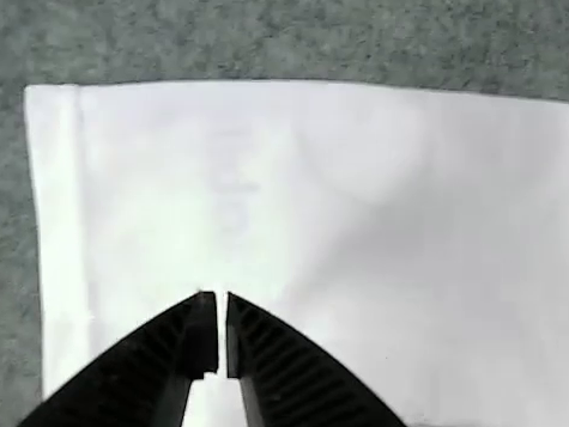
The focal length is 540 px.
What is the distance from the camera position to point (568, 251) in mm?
243

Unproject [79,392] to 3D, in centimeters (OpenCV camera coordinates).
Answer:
(-3.5, 3.1, 9.1)

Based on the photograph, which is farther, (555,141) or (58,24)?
(555,141)

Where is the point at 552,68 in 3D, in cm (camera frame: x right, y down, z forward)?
(11.3, -6.1, 24.3)

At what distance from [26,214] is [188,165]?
64mm

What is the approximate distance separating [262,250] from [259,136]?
0.045 meters

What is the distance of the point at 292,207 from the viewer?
0.219 meters

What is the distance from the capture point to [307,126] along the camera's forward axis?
0.726 feet

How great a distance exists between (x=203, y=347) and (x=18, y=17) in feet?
0.507

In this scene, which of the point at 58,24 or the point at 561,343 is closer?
the point at 58,24

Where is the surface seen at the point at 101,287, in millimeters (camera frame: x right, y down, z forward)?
(-70, 29, 204)

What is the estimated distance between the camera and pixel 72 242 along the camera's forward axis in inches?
7.96

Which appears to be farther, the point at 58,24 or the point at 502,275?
the point at 502,275

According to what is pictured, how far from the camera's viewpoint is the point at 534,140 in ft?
0.791

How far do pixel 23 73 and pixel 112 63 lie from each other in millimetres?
33

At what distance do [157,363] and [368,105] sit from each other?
156 millimetres

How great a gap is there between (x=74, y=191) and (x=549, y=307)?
200 mm

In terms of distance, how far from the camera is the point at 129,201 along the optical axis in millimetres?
207

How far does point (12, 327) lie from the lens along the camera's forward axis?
0.197 metres

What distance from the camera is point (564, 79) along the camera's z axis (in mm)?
244

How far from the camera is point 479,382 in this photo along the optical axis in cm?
23.3
